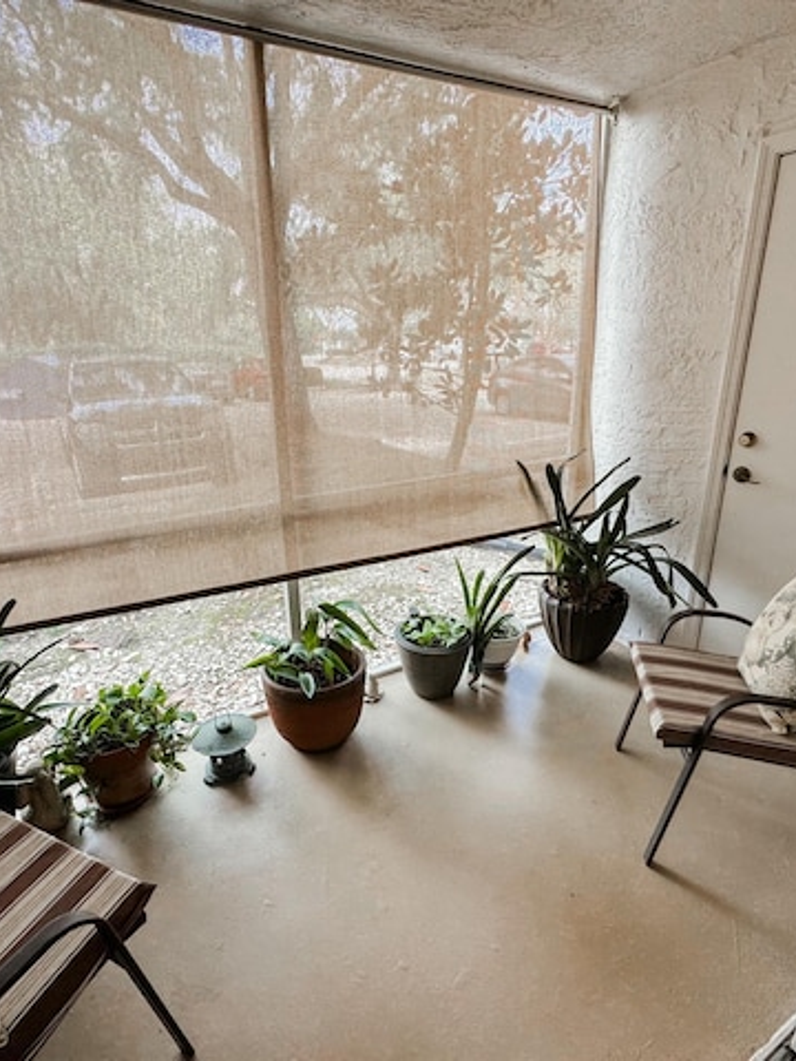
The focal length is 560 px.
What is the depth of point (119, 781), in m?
1.674
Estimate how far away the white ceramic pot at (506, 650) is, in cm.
234.6
